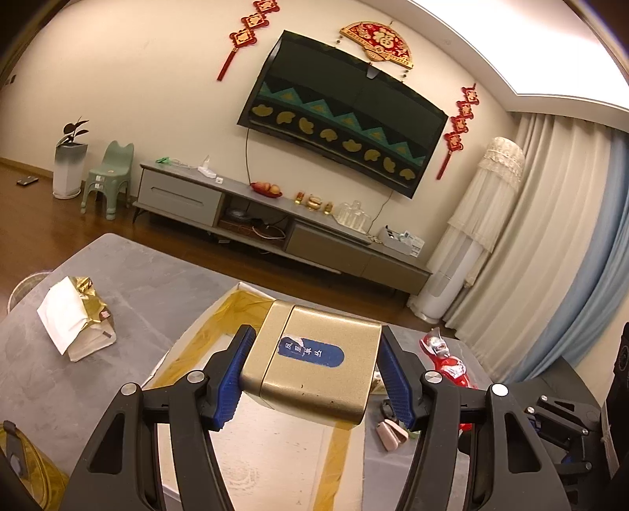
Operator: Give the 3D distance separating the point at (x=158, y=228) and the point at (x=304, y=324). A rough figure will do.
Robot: Straight-line distance, the point at (x=158, y=228) to the point at (x=304, y=324): 179 cm.
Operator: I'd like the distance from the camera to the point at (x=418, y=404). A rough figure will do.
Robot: Seen from the camera, the point at (x=418, y=404) lies at a depth of 7 cm.
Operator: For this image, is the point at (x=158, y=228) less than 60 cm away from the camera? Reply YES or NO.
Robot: NO
